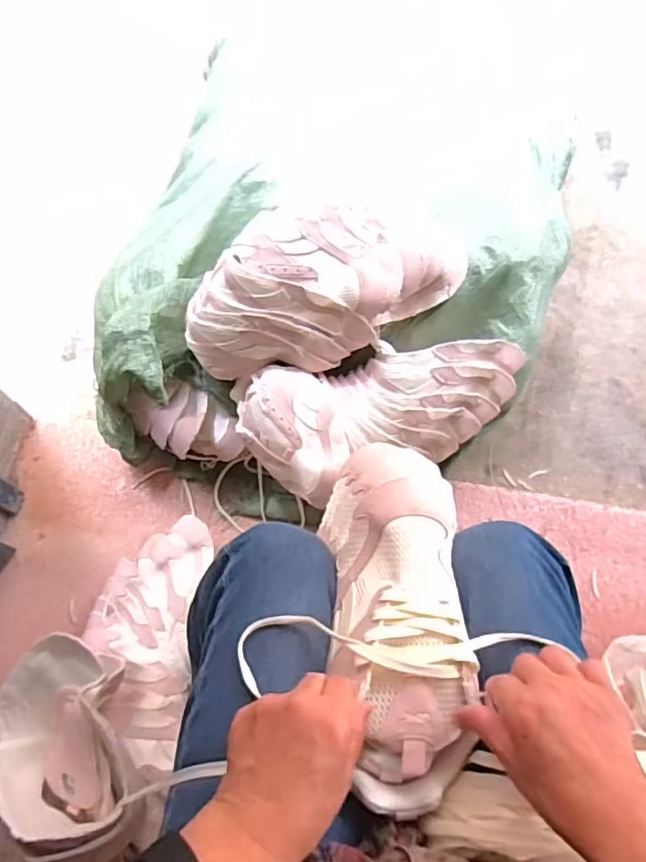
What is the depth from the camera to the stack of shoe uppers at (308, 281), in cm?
76.9
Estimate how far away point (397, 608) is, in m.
0.417
